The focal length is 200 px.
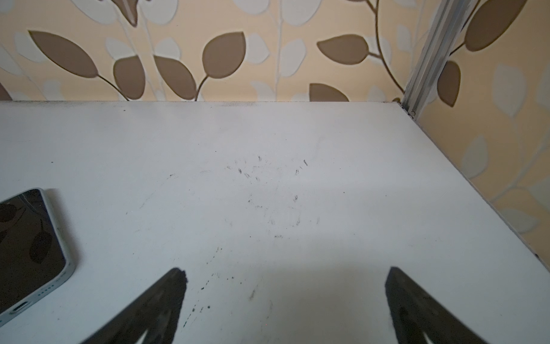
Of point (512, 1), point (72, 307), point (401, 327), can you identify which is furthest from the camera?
point (512, 1)

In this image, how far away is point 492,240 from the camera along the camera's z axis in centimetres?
21.1

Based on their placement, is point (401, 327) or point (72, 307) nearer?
point (401, 327)

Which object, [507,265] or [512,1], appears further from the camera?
[512,1]

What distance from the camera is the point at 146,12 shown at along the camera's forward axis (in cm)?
38.7

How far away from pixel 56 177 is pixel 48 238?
12.2cm

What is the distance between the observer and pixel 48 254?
0.21 meters

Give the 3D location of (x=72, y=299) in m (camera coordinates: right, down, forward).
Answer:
(-0.176, 0.103, 0.190)

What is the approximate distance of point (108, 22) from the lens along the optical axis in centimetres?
40.1

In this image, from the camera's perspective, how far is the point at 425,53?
1.303ft

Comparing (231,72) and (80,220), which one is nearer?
(80,220)

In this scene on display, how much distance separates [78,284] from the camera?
0.649ft

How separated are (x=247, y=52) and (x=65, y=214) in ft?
1.25

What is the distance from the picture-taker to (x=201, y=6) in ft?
1.24

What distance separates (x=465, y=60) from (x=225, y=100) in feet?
1.61

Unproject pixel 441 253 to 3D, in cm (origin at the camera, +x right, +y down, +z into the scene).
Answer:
(17.3, 7.9, 20.4)

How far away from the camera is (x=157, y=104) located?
0.45 m

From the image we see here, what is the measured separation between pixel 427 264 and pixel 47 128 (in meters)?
0.62

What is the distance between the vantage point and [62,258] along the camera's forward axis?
8.14 inches

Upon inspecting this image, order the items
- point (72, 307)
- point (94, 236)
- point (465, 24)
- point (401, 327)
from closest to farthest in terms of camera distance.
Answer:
1. point (401, 327)
2. point (72, 307)
3. point (94, 236)
4. point (465, 24)

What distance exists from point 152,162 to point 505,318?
1.404 feet

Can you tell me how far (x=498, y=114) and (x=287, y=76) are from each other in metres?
0.37

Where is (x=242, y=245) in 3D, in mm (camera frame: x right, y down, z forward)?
(-33, 72, 216)
